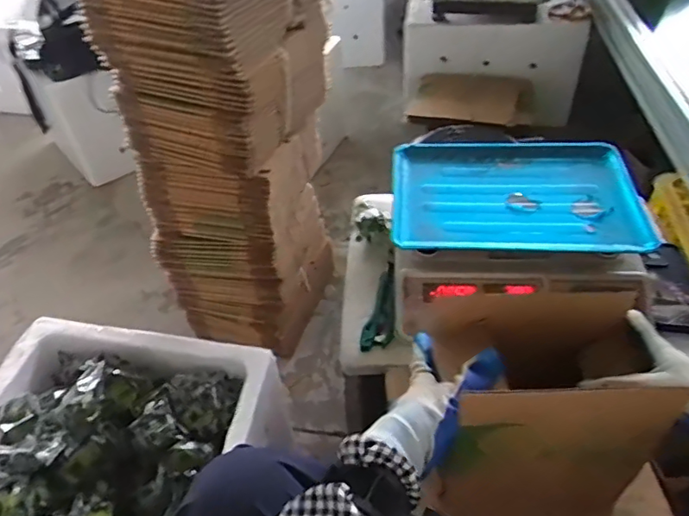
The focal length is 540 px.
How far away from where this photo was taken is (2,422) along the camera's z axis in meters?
0.714

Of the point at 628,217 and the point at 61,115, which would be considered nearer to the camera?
the point at 628,217

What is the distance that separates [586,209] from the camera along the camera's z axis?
2.634 ft

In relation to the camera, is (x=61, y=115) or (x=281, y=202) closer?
(x=281, y=202)

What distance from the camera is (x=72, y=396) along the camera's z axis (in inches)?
27.70

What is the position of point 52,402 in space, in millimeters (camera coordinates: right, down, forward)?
(-386, 191, 711)

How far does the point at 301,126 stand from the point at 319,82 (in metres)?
0.109

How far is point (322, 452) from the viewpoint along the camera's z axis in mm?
971

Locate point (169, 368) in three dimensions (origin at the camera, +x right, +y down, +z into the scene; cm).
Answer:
(-25.6, 16.1, 78.9)

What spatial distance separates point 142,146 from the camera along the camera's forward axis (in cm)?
84.5

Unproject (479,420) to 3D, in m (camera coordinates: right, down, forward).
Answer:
(0.111, 0.134, 0.443)

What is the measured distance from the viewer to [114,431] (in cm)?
73.9

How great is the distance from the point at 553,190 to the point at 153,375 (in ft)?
2.207

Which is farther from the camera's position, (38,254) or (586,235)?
(38,254)

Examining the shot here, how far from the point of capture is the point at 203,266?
0.979m

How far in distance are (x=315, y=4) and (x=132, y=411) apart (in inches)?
26.53

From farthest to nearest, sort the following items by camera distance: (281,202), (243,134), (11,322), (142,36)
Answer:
(11,322)
(281,202)
(243,134)
(142,36)

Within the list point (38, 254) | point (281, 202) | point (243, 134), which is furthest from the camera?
point (38, 254)

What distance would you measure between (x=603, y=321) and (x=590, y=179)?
0.401 m

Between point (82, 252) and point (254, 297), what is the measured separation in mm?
761

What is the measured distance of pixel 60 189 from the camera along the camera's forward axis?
1658 millimetres

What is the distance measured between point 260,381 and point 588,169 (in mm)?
622

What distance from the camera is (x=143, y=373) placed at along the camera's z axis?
2.645ft
